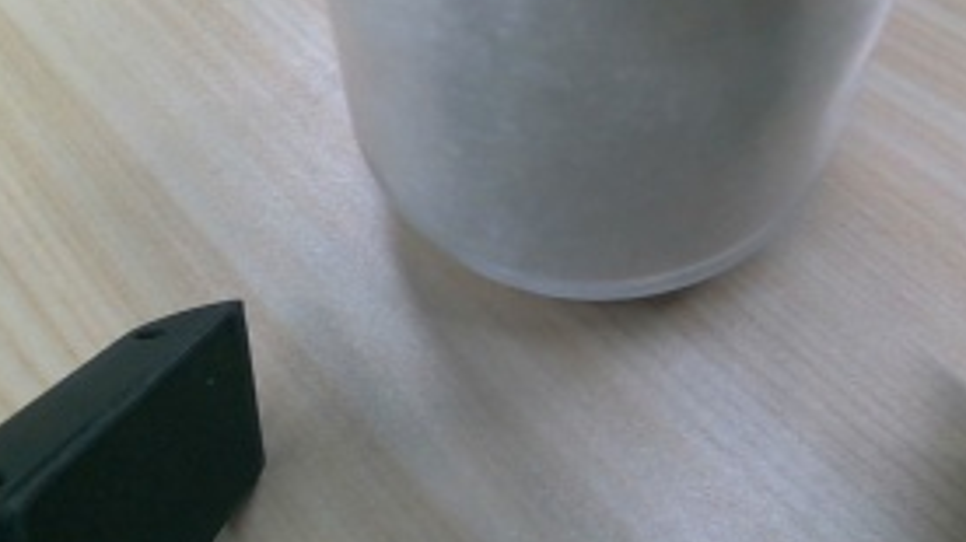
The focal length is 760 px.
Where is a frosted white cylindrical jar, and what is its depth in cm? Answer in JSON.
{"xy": [603, 15], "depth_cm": 8.7}
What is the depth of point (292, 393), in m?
0.14
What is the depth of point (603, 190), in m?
0.11
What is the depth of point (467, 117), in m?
0.11
